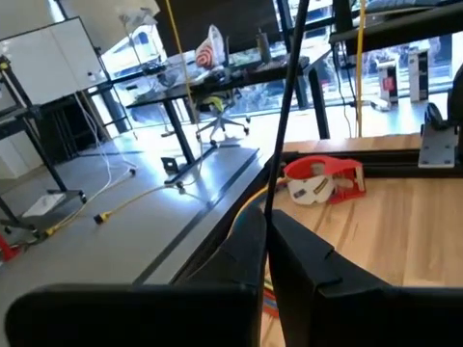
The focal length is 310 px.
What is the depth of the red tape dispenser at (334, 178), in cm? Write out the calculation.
True span ≈ 12.1 cm
Opposite edges: (290, 180), (364, 178)
Span in pixels = √((364 − 290)² + (180 − 178)²) = 74 px
Depth = focal length × true span / span in pixels = 310 × 12.1 / 74 = 50.7 cm
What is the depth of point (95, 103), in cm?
432.7
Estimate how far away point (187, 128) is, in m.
3.56
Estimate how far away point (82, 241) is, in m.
2.38
